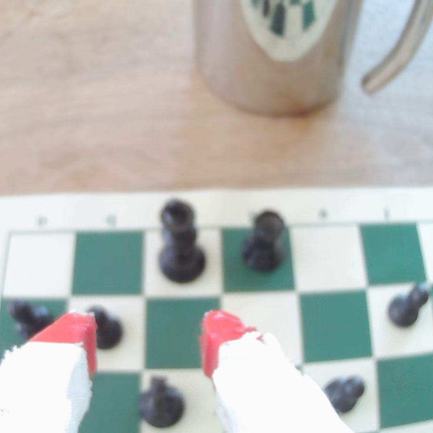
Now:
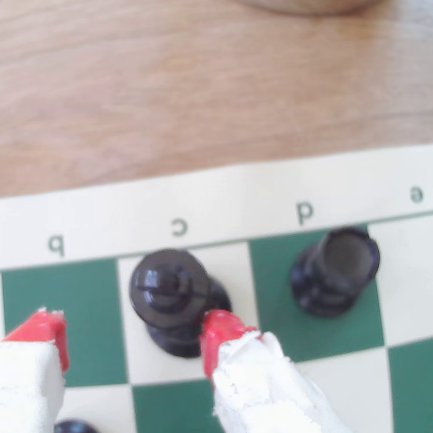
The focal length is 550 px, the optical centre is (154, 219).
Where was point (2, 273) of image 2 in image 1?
[76, 232]
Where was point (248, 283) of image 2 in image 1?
[218, 250]
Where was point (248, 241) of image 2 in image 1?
[220, 229]
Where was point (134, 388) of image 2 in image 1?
[147, 299]
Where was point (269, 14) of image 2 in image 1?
[248, 112]
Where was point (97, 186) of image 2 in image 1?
[139, 193]
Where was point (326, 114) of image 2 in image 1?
[273, 169]
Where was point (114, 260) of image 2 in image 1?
[144, 231]
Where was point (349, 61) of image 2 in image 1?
[292, 141]
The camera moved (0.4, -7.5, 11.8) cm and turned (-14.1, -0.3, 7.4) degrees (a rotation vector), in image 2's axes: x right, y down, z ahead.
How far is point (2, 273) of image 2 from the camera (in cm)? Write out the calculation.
Same point in image 1: (76, 232)
Lens distortion: too large to triangulate
Depth by eye ≈ 16.5 cm
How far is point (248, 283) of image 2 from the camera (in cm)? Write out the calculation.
Same point in image 1: (218, 250)
Lens distortion: small
Without the rotation = (218, 250) rotated by (14.1, 0.3, -7.4) degrees = (217, 105)
Parallax in y = 105 - 283 = -178 px
Pixels from centre = 105 - 219 = -114 px
Depth = (focal length × move down - pixels from centre × move ahead) / parallax = (550 × (-7.5) - (-114) × 11.8) / (-178) = (-4125 - (-1345.2)) / (-178) = -2779.8 / (-178) = 15.6 cm
